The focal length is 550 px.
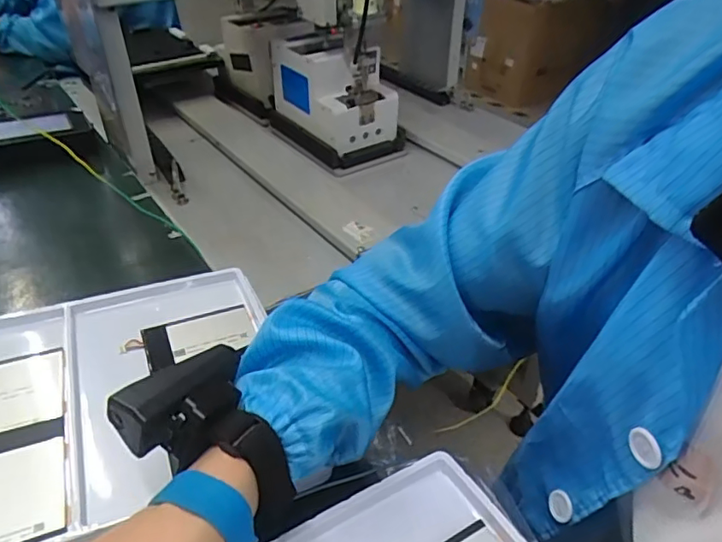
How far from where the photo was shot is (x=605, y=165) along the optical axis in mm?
273

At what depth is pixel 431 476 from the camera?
1.201 feet

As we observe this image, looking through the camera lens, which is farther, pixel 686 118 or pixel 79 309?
pixel 79 309

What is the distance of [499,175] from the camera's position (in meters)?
0.358

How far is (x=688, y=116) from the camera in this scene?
244 millimetres

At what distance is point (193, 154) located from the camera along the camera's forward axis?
0.941 m

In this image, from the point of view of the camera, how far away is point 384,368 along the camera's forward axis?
0.356 meters

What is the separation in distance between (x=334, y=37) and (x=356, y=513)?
73.0 centimetres

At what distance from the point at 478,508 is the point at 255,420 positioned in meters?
0.156

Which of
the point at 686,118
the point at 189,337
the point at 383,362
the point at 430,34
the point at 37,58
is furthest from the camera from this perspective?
the point at 37,58

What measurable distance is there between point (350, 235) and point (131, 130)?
0.442m

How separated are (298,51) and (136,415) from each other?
727 millimetres

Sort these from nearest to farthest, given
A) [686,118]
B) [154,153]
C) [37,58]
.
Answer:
1. [686,118]
2. [154,153]
3. [37,58]

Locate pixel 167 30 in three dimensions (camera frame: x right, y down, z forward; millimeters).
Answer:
(-472, -585, 1338)

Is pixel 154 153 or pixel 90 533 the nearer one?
pixel 90 533

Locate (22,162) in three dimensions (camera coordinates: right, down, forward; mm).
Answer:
(-488, -157, 793)

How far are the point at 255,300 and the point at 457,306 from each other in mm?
222

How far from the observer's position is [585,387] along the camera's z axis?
0.310m

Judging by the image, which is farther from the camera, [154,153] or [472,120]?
[472,120]

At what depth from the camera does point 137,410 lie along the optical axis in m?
0.276

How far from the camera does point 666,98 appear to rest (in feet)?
0.803

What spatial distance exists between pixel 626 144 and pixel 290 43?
0.748 m

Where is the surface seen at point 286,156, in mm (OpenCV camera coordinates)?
(-121, -186, 896)
